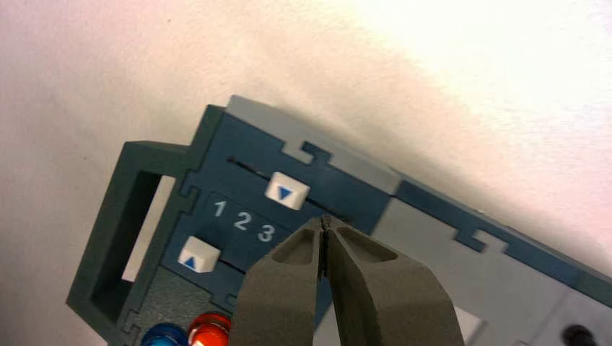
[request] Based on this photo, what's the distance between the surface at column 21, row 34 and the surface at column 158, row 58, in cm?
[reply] 13.1 centimetres
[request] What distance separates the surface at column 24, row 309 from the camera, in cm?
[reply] 31.0 centimetres
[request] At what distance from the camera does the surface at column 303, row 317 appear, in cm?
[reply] 6.9 centimetres
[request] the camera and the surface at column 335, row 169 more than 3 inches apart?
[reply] Yes
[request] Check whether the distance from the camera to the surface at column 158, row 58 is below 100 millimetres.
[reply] No
